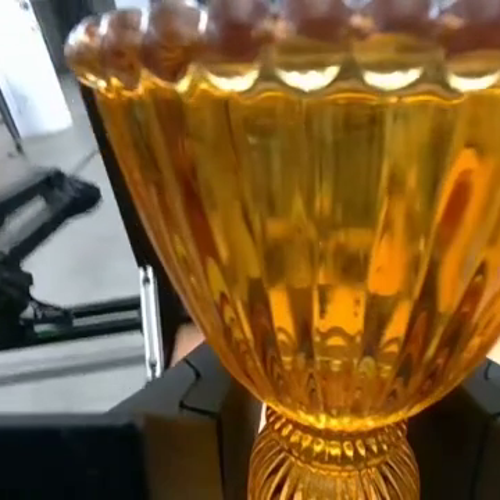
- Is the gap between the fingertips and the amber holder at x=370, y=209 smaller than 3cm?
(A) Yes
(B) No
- B
